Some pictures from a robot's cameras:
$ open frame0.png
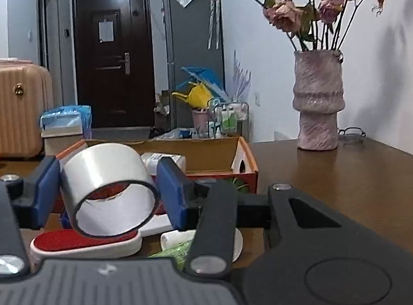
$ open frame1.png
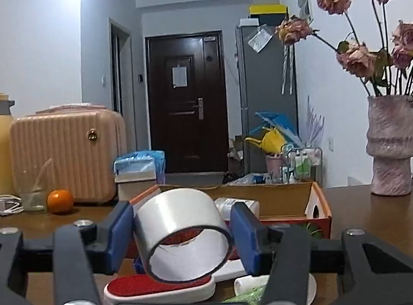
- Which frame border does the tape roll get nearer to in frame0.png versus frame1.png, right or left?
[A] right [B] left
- B
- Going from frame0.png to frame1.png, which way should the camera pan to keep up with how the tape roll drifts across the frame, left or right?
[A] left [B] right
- B
